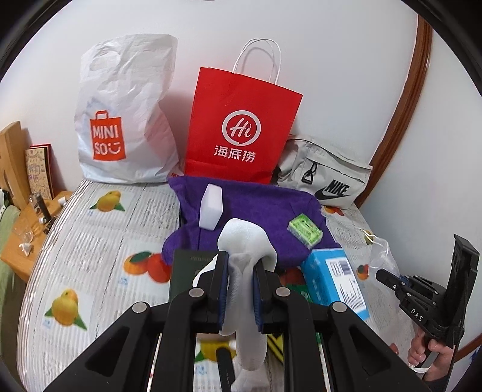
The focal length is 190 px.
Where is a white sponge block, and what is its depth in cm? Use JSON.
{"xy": [211, 203], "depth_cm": 32.4}
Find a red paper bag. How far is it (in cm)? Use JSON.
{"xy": [241, 117], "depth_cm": 36.1}
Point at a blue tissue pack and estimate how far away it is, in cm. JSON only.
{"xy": [330, 278], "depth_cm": 27.2}
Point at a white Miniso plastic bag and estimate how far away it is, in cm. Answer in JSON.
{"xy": [126, 139], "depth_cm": 27.8}
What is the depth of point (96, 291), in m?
0.200
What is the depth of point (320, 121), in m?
0.507
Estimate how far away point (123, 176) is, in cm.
34.0
